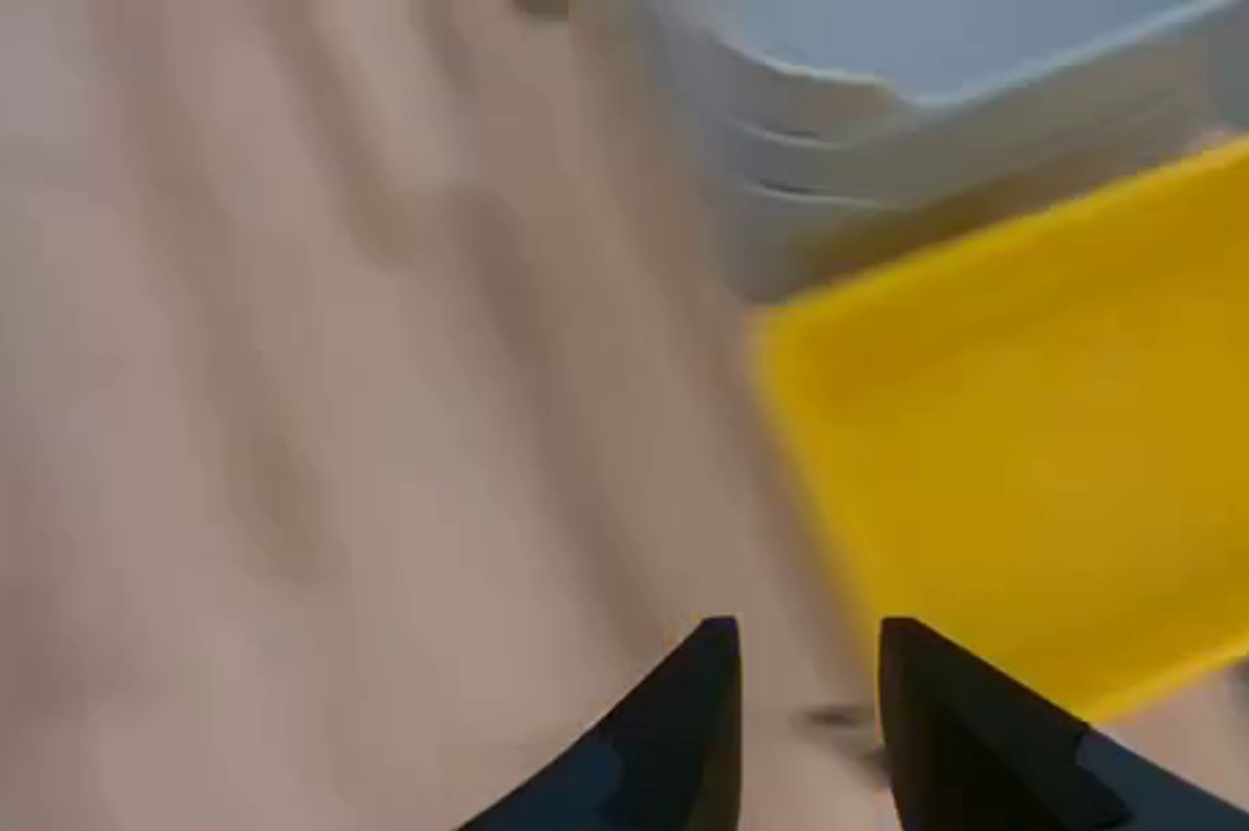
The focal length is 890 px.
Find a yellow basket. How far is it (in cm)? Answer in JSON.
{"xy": [1141, 427], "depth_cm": 28.0}
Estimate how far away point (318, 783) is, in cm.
39.0
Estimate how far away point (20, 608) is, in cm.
39.6
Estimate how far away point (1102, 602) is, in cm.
26.6
